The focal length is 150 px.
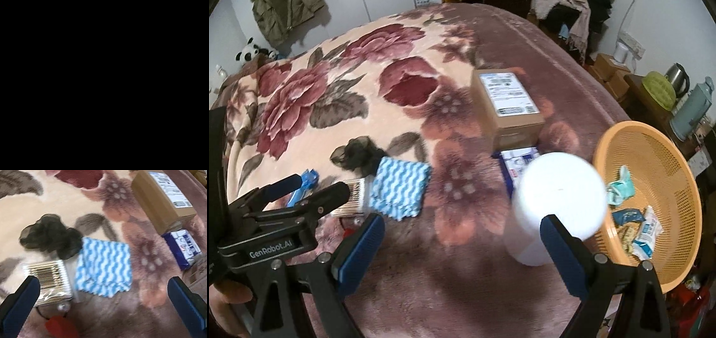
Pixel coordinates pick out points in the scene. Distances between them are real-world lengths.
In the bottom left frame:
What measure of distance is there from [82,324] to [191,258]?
0.274 meters

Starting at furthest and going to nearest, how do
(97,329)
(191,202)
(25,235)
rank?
(191,202)
(97,329)
(25,235)

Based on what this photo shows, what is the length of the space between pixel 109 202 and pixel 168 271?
209 millimetres

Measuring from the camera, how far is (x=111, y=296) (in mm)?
262

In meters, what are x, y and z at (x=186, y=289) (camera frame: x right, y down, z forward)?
(0.055, 0.026, 0.092)

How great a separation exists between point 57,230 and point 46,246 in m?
0.032

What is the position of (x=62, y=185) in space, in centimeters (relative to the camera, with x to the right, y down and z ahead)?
(-10.0, -16.1, 33.1)

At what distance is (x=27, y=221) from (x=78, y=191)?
13.9 centimetres

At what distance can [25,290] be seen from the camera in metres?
0.092

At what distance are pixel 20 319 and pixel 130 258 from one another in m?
0.244

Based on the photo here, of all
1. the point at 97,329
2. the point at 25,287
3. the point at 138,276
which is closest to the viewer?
the point at 25,287

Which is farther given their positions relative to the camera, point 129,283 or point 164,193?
point 164,193

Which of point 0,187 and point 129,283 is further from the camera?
point 0,187

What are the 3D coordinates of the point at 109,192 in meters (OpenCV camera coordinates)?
(0.016, -0.156, 0.368)

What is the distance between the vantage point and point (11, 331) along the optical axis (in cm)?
6.8

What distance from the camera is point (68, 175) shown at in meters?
0.352

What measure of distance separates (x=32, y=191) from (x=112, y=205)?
0.638ft

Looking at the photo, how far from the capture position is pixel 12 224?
0.277m

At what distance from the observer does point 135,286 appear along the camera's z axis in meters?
0.281

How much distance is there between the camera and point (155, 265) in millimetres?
303

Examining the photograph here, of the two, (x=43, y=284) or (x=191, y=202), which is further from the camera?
(x=191, y=202)

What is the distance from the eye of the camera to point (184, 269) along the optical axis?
1.054 feet

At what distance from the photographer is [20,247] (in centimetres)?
25.6
